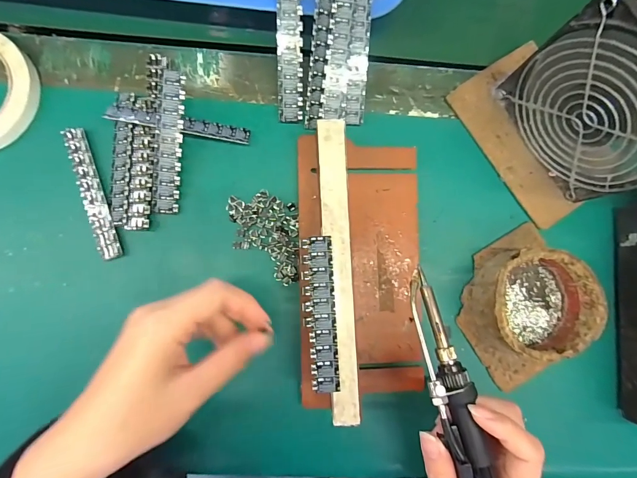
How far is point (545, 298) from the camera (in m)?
0.254
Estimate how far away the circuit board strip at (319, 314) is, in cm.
24.6
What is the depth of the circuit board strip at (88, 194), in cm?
27.8
